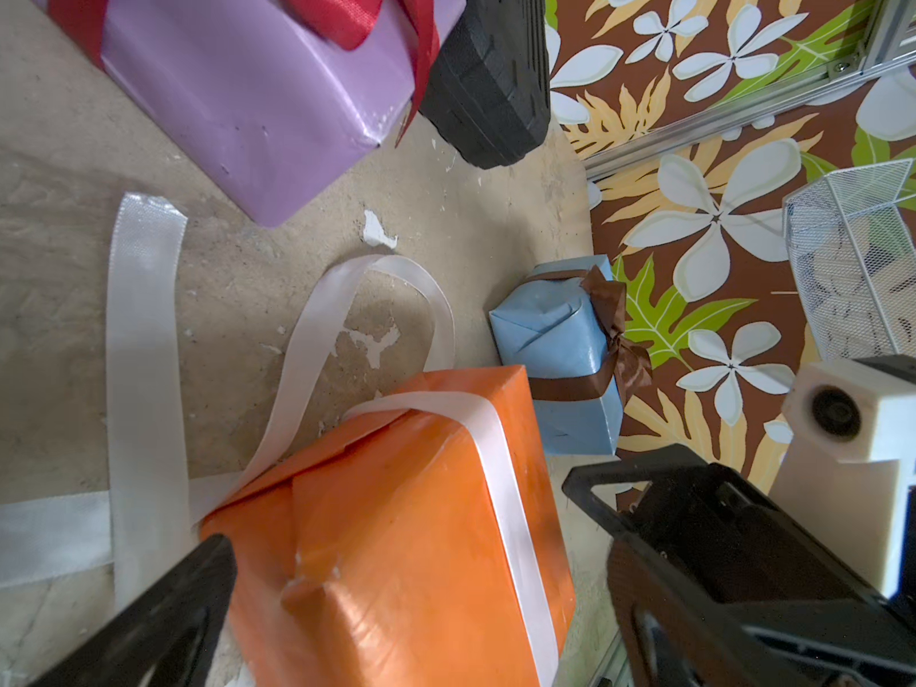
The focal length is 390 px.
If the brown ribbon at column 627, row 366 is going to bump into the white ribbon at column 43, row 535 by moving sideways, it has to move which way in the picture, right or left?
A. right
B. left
B.

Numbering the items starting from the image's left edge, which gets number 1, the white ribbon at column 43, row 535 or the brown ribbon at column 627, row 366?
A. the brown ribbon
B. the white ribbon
B.

